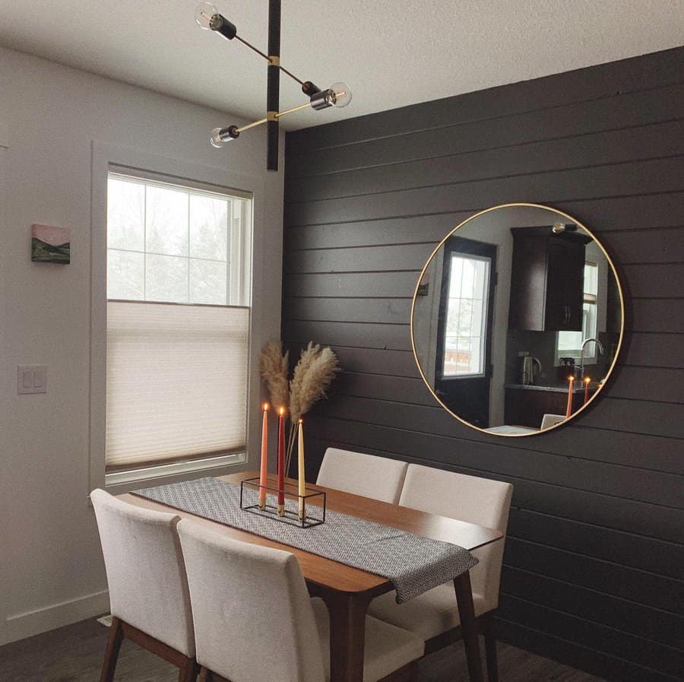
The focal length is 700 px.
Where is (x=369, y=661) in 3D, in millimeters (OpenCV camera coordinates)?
(77, 884, 1940)

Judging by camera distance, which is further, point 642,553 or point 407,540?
point 642,553

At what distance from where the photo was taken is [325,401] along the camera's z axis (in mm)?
3836

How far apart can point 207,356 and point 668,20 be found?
251 centimetres

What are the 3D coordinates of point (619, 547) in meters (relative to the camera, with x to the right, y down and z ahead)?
(1.10, 0.82, 2.79)

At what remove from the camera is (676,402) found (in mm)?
2650

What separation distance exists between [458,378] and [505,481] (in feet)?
1.67

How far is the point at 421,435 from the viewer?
3.42m

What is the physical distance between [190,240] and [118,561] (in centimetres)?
186

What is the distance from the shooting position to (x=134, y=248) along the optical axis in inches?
134

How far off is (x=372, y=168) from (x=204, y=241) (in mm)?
955

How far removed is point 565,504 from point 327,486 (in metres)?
1.01

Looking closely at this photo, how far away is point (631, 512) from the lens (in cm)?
276

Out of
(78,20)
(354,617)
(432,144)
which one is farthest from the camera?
(432,144)

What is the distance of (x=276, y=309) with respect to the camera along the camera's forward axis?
4016mm

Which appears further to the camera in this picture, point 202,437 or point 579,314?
point 202,437

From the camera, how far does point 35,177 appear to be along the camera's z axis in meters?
2.96

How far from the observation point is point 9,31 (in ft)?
8.80

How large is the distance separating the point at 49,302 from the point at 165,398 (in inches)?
29.9

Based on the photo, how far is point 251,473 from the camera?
3.06 m

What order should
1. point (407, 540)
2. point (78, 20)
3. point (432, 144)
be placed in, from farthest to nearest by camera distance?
point (432, 144)
point (78, 20)
point (407, 540)

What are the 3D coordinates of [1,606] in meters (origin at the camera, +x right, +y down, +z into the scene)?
(-1.41, 1.10, 2.91)

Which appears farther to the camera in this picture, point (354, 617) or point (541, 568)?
point (541, 568)
